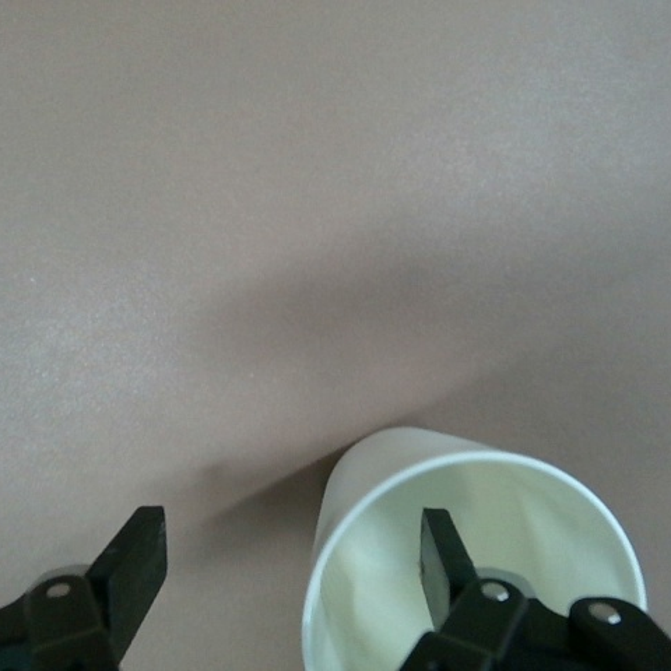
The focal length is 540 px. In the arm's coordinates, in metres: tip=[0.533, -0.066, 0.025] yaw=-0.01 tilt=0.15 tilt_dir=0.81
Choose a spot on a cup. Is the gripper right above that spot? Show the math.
Cup: at (364, 559)
Where the gripper would land: (291, 546)
Error right in the image ≈ 0.027 m
Error up in the image ≈ -0.018 m
Image right, in the arm's axes = (cos(yaw), sin(yaw)) = (cos(-0.01), sin(-0.01)) = (1.000, -0.010)
Image up, in the arm's axes = (-sin(yaw), cos(yaw)) = (0.010, 1.000)
Move = error right * image right + error up * image up = 0.027 * (1.000, -0.010) + (-0.018) * (0.010, 1.000) = (0.027, -0.018) m
Target = tip + move = (0.533, -0.066) + (0.027, -0.018) = (0.560, -0.084) m
Length of the move = sqrt(0.027^2 + (-0.018)^2) = 0.032 m
Lined up (within 0.02 m)? 0.032 >= 0.02, so no
